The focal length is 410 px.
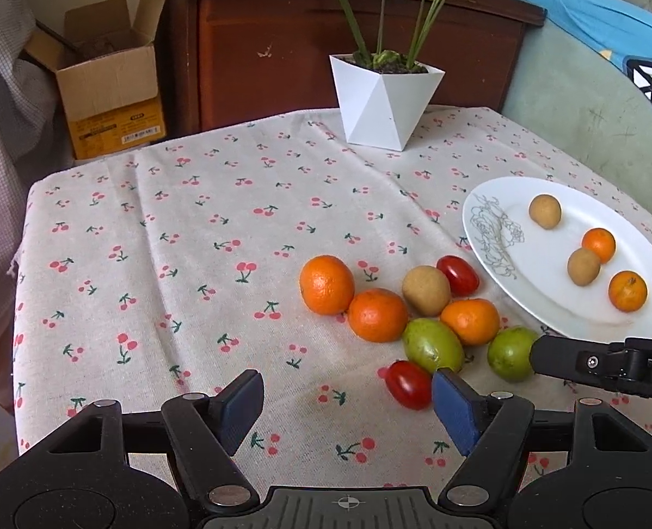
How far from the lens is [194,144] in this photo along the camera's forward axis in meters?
0.361

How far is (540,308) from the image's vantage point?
0.225m

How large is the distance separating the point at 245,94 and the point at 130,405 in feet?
1.033

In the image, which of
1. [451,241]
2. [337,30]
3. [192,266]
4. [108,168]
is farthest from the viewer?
[337,30]

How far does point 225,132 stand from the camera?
1.246ft

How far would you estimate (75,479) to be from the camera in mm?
57

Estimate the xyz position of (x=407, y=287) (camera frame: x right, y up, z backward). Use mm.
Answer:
(46, -13, -227)

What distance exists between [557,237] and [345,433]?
0.241m

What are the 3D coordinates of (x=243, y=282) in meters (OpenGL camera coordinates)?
(-0.049, -0.011, -0.237)

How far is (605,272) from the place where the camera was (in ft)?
0.886

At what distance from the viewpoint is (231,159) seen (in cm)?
34.8

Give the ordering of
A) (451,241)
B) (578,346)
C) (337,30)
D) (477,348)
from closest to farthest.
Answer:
(578,346), (477,348), (451,241), (337,30)

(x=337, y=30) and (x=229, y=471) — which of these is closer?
(x=229, y=471)

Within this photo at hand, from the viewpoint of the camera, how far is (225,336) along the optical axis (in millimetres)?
206

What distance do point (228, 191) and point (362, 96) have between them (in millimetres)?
153

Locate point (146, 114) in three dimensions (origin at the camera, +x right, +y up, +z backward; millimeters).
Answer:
(-233, 194, -465)

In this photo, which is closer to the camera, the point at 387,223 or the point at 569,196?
the point at 387,223

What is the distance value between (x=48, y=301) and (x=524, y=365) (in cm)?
27.3

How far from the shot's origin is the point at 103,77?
1.279 ft

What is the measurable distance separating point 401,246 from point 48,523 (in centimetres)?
25.5

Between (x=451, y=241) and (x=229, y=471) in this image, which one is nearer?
(x=229, y=471)

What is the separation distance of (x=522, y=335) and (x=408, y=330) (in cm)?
6.0

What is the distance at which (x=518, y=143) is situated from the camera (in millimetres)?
445
